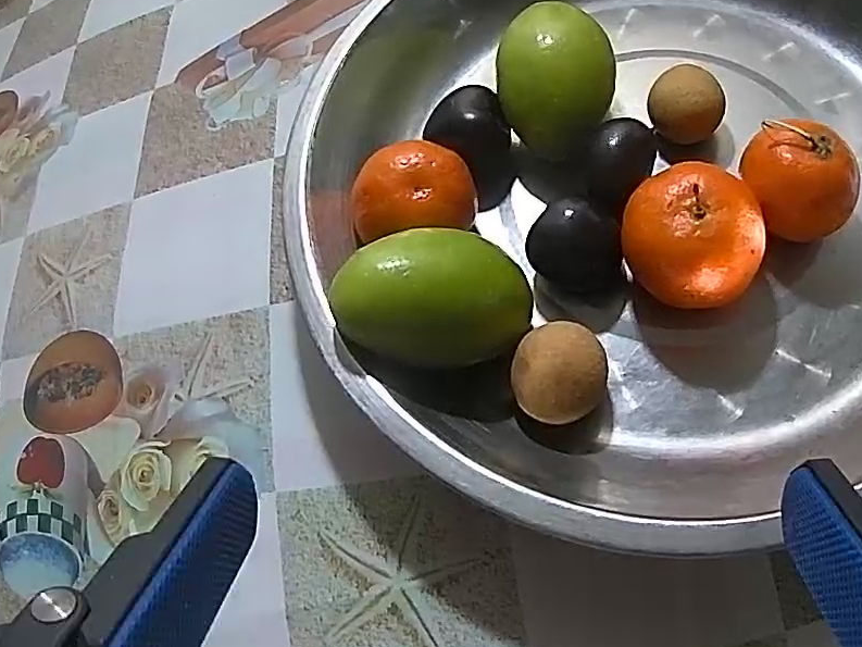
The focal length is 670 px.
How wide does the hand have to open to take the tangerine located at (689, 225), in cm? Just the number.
3.8
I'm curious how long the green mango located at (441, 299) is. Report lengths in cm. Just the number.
5.2
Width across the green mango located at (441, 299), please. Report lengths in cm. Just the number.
3.5
